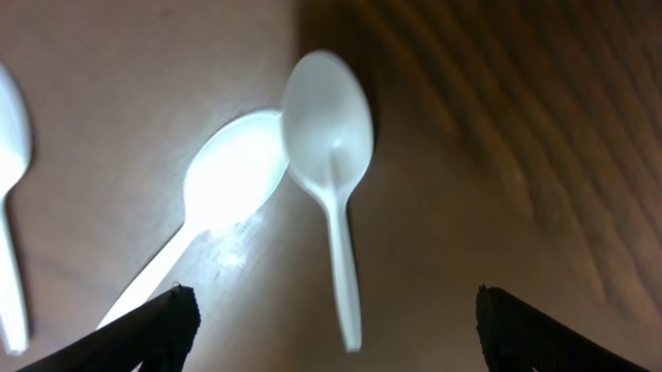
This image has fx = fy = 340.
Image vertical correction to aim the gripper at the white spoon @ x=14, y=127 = Up
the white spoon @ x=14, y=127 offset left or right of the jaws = Left 13.9 cm
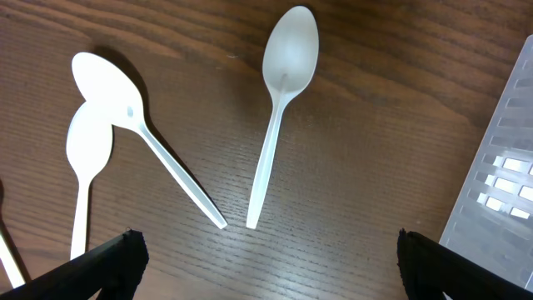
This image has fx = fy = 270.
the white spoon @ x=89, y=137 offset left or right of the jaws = Left 14.4 cm
